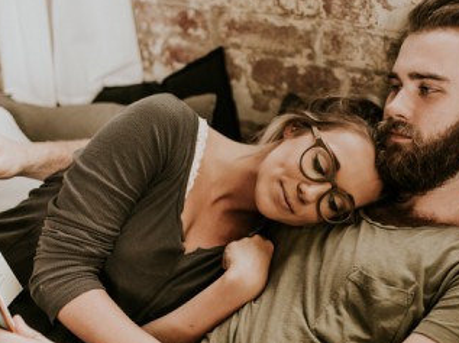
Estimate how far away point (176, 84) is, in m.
1.980
